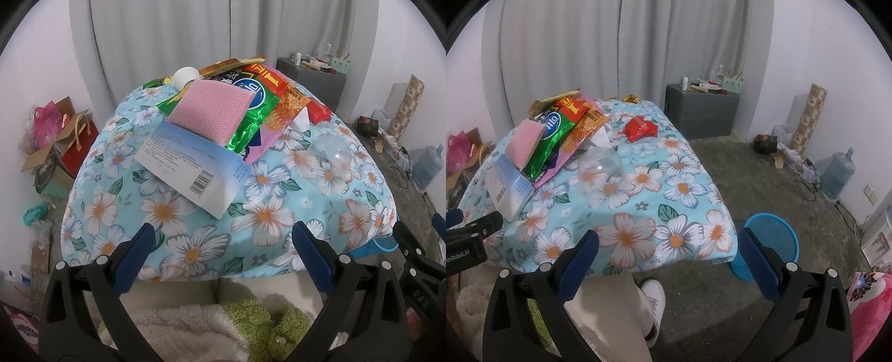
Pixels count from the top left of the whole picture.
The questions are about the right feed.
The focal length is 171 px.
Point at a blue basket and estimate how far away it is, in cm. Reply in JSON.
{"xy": [772, 240], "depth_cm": 58.7}
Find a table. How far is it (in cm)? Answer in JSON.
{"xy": [640, 222], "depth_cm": 19.2}
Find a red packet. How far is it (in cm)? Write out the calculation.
Location: (640, 129)
Edges: (623, 131), (655, 124)
Apparent size = √((655 − 623)² + (131 − 124)²) = 33 px
Real size ≈ 6.7 cm
Distance = focal length × real size / apparent size = 171 × 6.7 / 33 = 34.7 cm
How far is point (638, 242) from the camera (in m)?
0.18
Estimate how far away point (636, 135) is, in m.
0.32
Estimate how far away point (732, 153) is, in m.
1.25
